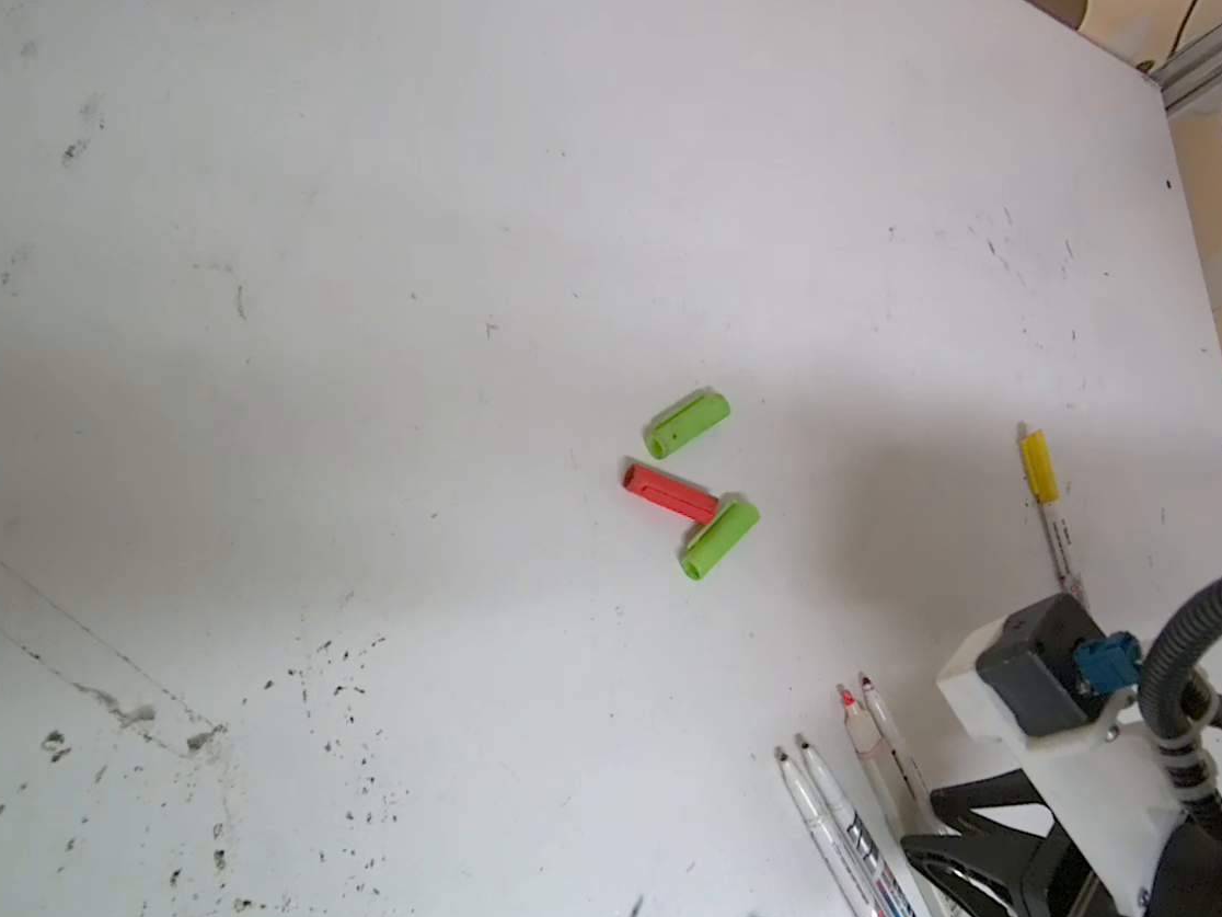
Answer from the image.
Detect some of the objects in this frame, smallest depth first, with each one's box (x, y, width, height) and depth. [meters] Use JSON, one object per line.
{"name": "red marker cap", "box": [623, 463, 95, 60], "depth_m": 0.301}
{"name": "green marker cap", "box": [646, 392, 84, 67], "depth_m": 0.306}
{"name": "green marker cap", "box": [680, 501, 80, 79], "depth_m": 0.307}
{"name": "yellow capped marker", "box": [1019, 425, 66, 179], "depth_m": 0.434}

